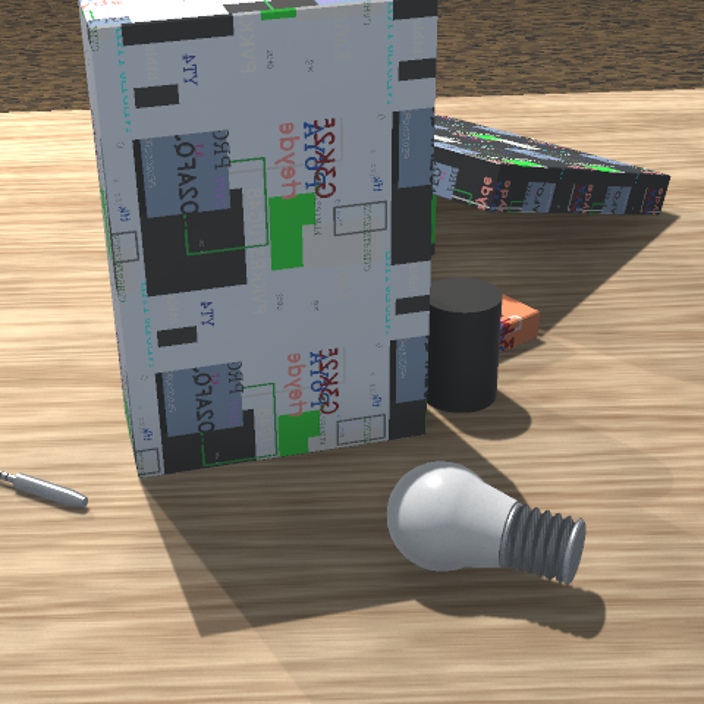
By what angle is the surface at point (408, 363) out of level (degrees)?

90°

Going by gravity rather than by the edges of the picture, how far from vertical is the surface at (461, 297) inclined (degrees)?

90°

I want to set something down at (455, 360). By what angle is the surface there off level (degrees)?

90°

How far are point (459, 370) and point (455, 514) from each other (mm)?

127mm

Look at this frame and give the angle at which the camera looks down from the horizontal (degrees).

29°

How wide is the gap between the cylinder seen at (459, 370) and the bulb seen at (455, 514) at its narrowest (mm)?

89mm

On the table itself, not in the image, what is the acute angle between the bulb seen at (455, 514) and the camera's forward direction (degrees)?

65°

